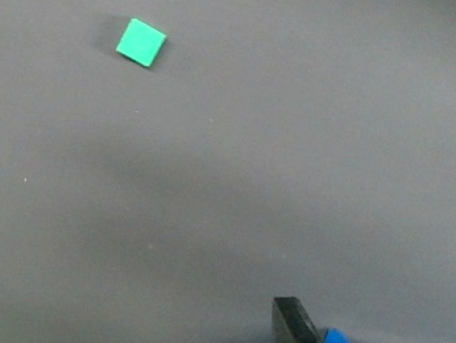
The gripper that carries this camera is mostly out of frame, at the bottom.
up/down move to align with the green cube at (142, 41) (tool frame) = 5 in up.
the green cube at (142, 41) forward separation from the fingertips along the tool axis = 14 in.
